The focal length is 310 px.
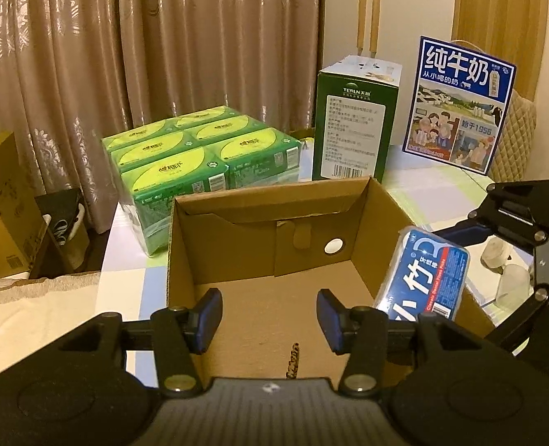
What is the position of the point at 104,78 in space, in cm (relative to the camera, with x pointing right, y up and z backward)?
(-74.2, 62.9, -108.6)

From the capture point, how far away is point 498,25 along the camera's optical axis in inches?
20.75

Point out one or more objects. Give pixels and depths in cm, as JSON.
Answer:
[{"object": "cardboard box", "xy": [278, 222], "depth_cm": 31.8}, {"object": "curtain", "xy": [122, 40], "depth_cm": 95.7}, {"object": "pale tabletop", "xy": [130, 247], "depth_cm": 40.1}]

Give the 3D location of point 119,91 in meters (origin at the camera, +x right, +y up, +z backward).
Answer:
(-0.663, 0.562, -1.108)

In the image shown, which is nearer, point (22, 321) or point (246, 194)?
point (246, 194)

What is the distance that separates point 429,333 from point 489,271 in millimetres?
409

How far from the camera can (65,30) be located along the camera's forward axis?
866 millimetres

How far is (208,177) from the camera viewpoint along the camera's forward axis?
38.1 cm

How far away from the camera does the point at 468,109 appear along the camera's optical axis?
53.6 centimetres

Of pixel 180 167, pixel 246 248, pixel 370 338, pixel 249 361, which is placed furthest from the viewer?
pixel 180 167

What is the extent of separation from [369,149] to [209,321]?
0.422 meters

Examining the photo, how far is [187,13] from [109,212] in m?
1.057

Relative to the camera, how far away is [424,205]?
0.501 meters

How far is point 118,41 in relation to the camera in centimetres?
98.0

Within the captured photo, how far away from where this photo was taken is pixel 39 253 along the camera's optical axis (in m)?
0.837

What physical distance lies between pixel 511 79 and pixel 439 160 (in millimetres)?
268

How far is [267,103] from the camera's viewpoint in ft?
4.348

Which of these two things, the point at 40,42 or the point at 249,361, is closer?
the point at 249,361
